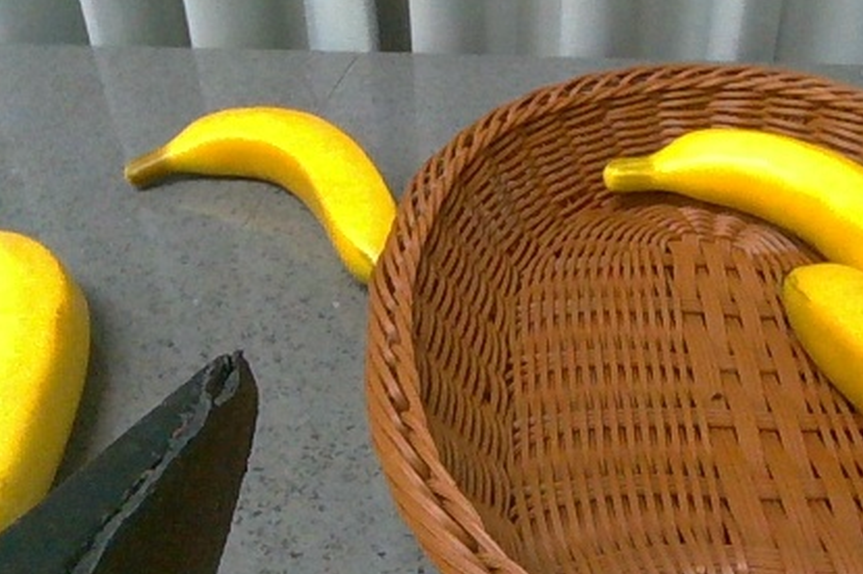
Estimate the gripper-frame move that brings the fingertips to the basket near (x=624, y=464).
0.034 meters to the right, 0.149 meters down, 0.116 meters forward
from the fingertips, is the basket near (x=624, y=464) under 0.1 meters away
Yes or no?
no
